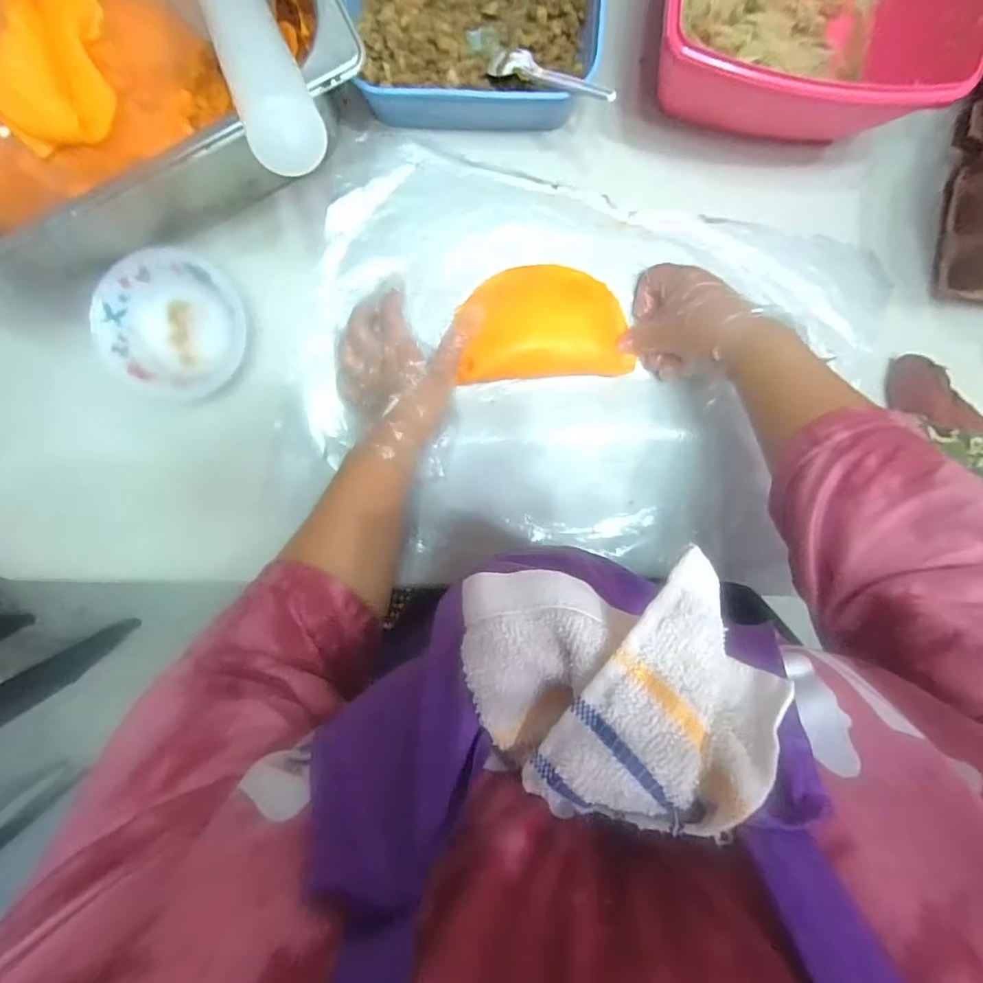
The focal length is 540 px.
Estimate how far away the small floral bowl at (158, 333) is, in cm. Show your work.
Opposite edges: (88, 324), (249, 324)
True span parallel to the image plane ≈ 13.7 cm
Span in the image = 249 − 88 = 161 px
Depth = focal length × true span / span in the image = 540 × 13.7 / 161 = 46.0 cm
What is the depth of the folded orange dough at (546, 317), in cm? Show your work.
Opposite edges: (464, 326), (625, 318)
True span parallel to the image plane ≈ 14.0 cm
Span in the image = √((625 − 464)² + (326 − 318)²) = 161 px
Depth = focal length × true span / span in the image = 540 × 14.0 / 161 = 47.0 cm
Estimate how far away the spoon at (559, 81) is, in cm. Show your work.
Opposite edges: (489, 65), (616, 93)
True span parallel to the image plane ≈ 10.1 cm
Span in the image = √((616 − 489)² + (93 − 65)²) = 130 px
Depth = focal length × true span / span in the image = 540 × 10.1 / 130 = 42.0 cm
